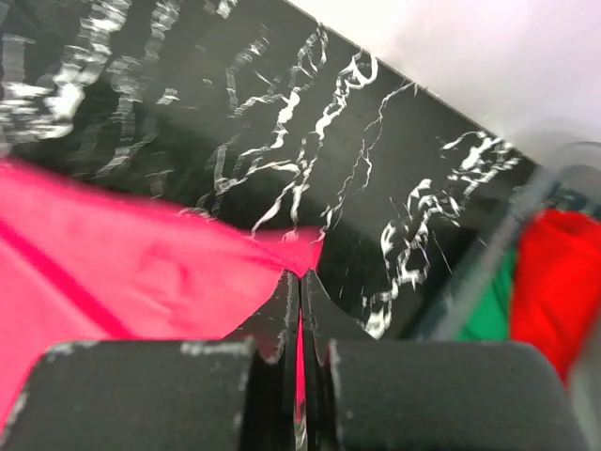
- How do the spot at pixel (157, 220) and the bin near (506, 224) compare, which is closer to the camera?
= bin near (506, 224)
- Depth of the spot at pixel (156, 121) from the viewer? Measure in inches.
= 12.3
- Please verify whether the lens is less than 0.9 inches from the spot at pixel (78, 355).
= no
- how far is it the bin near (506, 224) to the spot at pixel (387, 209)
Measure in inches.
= 4.1
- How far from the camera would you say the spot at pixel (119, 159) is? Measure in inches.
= 12.1
